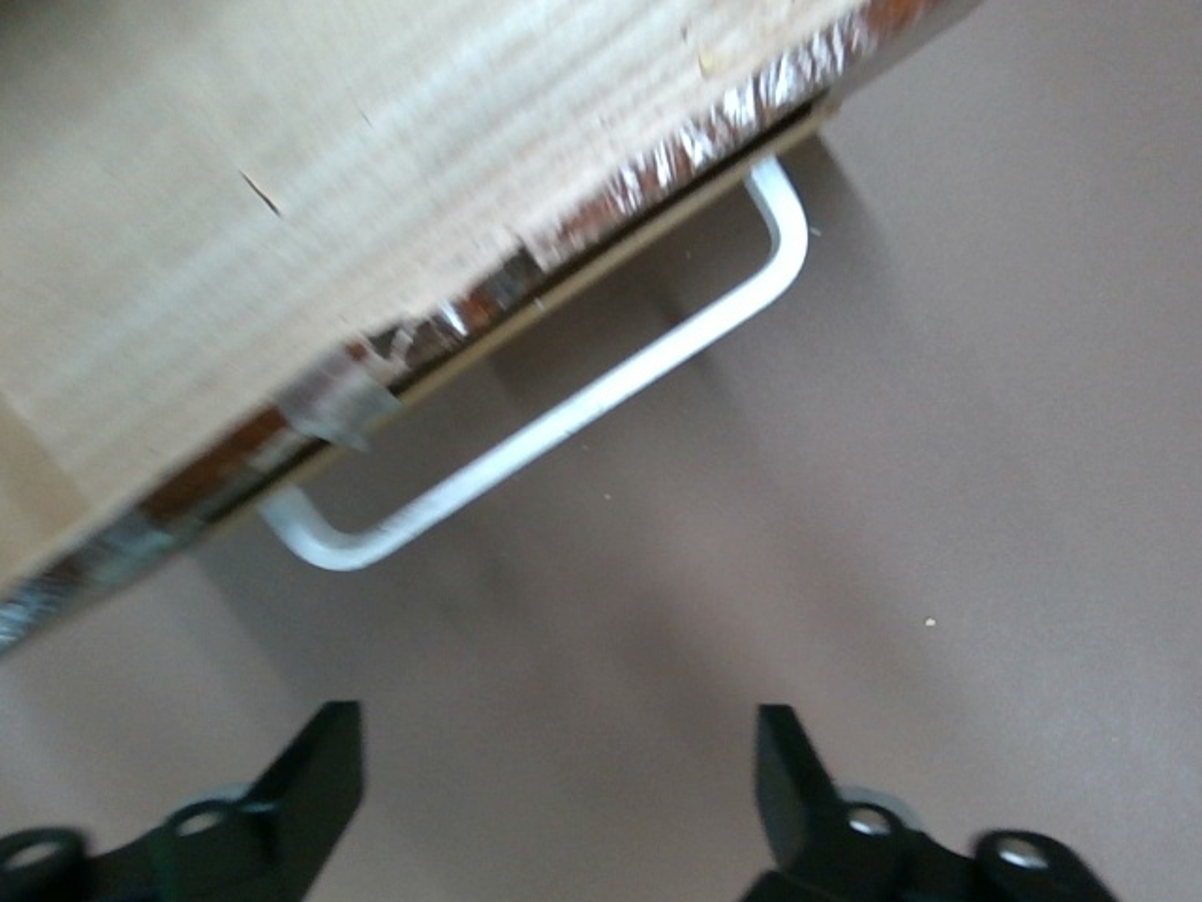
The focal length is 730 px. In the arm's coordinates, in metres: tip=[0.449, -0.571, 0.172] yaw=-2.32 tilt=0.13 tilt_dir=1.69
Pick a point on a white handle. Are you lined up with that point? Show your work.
White handle: pixel (331, 549)
Spot straight below the gripper: (616, 520)
Offset right in the picture ≈ -0.069 m
Offset up in the picture ≈ 0.030 m, after correcting for the viewing angle (in raw pixels, the point is below the landing spot)
Picture right, in the arm's axes = (cos(yaw), sin(yaw)) = (cos(-2.32), sin(-2.32)) = (-0.681, -0.732)
Picture up, in the arm's axes = (-sin(yaw), cos(yaw)) = (0.732, -0.681)
Move = offset right · picture right + offset up · picture up = -0.069 · (-0.681, -0.732) + 0.030 · (0.732, -0.681) = (0.069, 0.030) m
New position = tip + move = (0.449, -0.571) + (0.069, 0.030) = (0.518, -0.541) m
Length of the move = √(0.069² + 0.030²) = 0.075 m
Lined up (within 0.02 m)? 0.075 ≥ 0.02, so no
